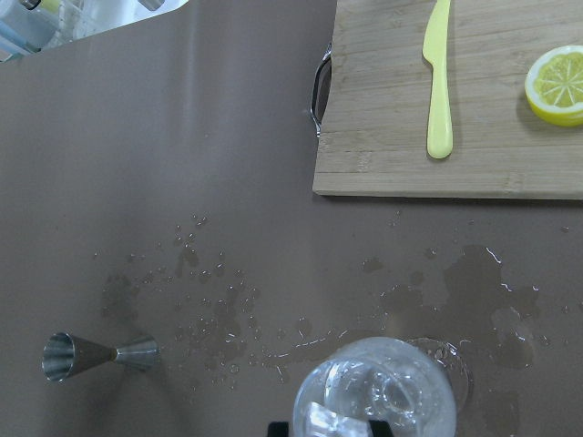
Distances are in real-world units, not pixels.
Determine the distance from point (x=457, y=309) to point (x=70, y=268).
52.9 cm
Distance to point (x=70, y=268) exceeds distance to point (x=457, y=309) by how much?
24.8 cm
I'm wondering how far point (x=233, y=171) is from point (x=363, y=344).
33.1 cm
